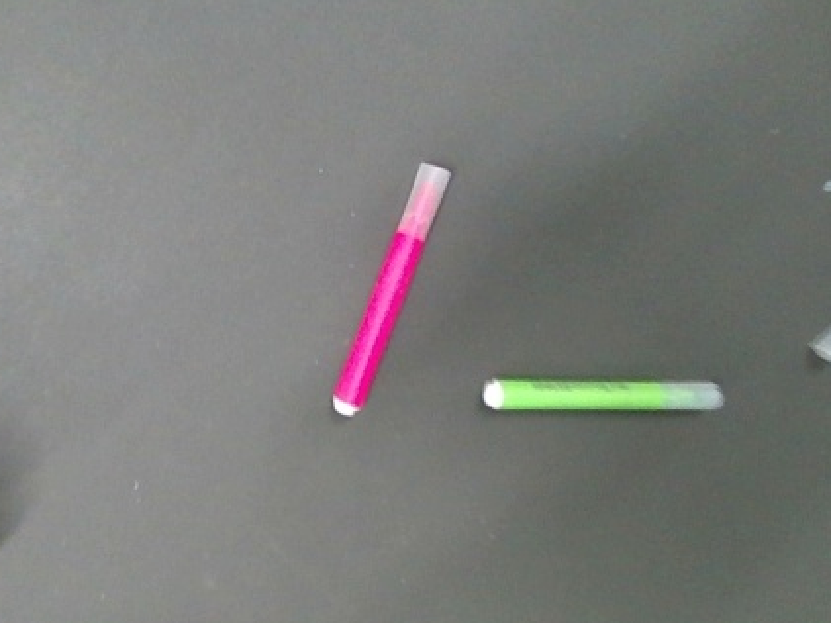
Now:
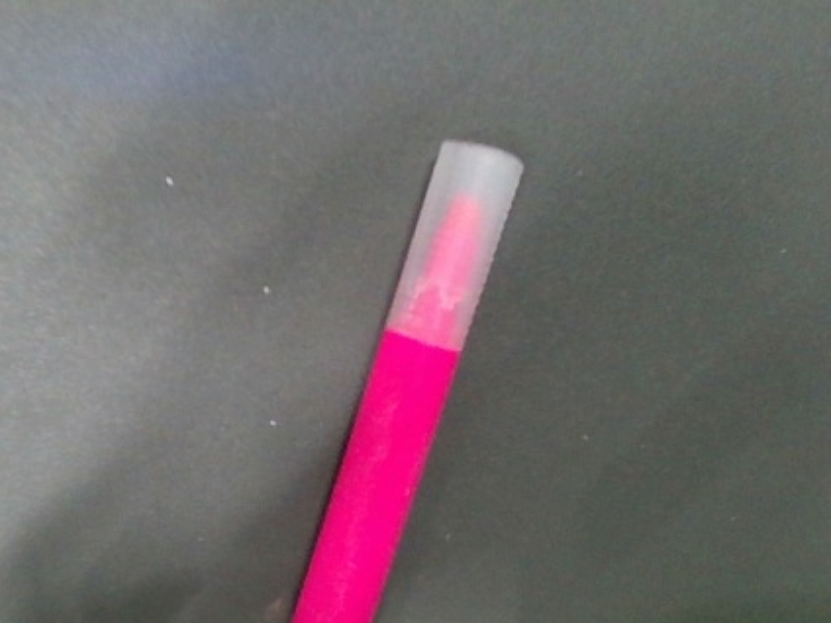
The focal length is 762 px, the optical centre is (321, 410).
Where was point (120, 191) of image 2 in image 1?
[300, 174]
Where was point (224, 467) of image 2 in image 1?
[329, 284]
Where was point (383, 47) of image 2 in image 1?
[400, 125]
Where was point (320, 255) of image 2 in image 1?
[372, 202]
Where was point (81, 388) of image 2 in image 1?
[278, 248]
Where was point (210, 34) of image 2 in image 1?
[337, 118]
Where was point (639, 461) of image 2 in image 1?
[498, 295]
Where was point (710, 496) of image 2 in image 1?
[528, 313]
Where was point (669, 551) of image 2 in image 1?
[510, 336]
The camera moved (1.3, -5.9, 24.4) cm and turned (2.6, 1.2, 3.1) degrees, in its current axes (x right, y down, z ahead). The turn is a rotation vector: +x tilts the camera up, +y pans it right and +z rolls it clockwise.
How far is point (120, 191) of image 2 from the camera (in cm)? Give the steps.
Same point in image 1: (300, 174)
Lens distortion: small
With the camera's turn undone = (300, 174) rotated by (-2.6, -1.2, -3.1) degrees = (273, 213)
Disparity in x = 273 - 120 = 153 px
Pixels from centre = 273 - 321 = -48 px
Depth = (focal length · move right - pixels from centre · move ahead) / disparity = (762 · 1.3 - (-48) · 24.4) / 153 = (990.6 - (-1171.2)) / 153 = 2161.8 / 153 = 14.1 cm
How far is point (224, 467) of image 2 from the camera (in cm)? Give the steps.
Same point in image 1: (329, 284)
Lens distortion: small
With the camera's turn undone = (329, 284) rotated by (-2.6, -1.2, -3.1) degrees = (307, 319)
Disparity in y = 319 - 467 = -148 px
Pixels from centre = 319 - 410 = -91 px
Depth = (focal length · move down - pixels from centre · move ahead) / disparity = (762 · (-5.9) - (-91) · 24.4) / (-148) = (-4495.8 - (-2220.4)) / (-148) = -2275.4 / (-148) = 15.4 cm
